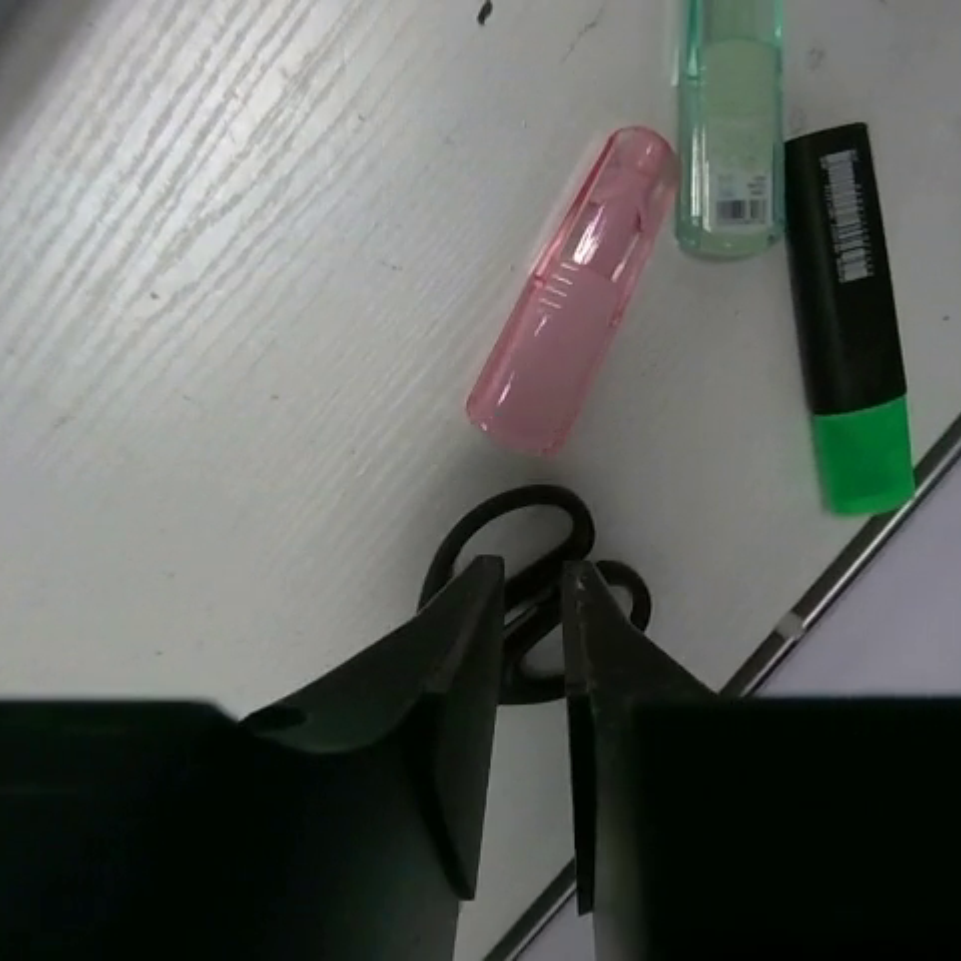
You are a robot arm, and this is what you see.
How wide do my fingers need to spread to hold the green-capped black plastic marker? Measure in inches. 1.0 inches
